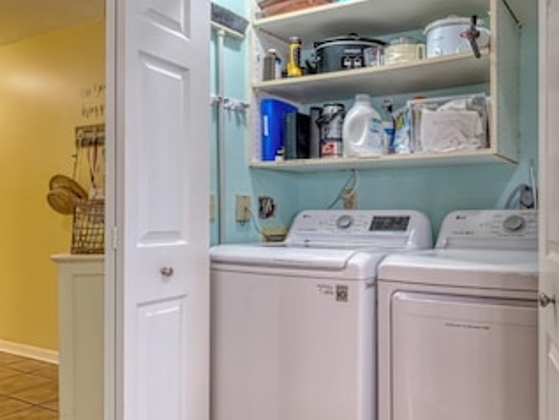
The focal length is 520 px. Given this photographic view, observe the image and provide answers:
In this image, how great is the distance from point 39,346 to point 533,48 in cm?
386

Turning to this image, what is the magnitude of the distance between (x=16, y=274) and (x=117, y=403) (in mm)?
3039

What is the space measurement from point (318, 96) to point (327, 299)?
1.13 meters

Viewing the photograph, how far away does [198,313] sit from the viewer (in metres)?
1.88

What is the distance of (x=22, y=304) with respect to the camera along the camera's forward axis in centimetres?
420

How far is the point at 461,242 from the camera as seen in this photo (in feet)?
6.46

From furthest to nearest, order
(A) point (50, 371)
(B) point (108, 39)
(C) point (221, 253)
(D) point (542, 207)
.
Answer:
(A) point (50, 371)
(C) point (221, 253)
(B) point (108, 39)
(D) point (542, 207)

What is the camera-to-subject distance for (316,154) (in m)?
2.34

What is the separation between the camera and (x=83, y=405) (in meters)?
2.15

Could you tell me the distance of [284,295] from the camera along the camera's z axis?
1774mm

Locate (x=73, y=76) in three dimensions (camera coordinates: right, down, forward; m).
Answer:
(-1.46, -0.96, 3.92)

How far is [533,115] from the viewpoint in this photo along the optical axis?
77.3 inches

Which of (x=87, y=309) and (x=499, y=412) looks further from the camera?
(x=87, y=309)

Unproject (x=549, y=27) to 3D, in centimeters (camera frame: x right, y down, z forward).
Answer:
(62, -42, 114)

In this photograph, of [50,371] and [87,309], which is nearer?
[87,309]

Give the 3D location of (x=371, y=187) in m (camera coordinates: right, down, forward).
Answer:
(0.43, -0.10, 2.39)

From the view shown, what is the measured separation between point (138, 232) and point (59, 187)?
93.0 inches

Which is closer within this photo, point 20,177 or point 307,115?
point 307,115

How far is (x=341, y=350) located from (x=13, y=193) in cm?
347

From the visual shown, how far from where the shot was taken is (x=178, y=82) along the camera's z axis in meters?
1.79

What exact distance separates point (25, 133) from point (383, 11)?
123 inches

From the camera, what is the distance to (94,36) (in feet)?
12.6

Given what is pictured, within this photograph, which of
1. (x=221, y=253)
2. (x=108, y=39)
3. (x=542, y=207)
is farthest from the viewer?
(x=221, y=253)
